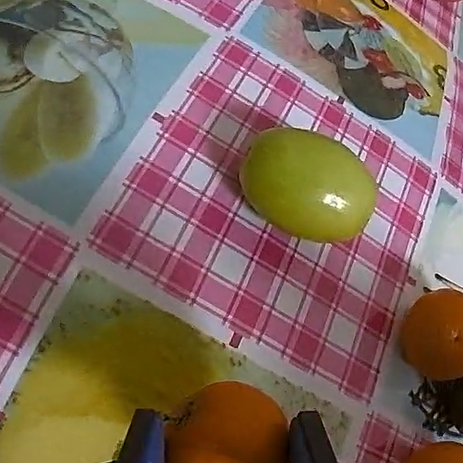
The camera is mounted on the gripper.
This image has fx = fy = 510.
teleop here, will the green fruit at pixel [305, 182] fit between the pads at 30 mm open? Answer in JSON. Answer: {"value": false}
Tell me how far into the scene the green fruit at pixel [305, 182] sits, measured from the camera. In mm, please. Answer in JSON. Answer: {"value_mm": 166}
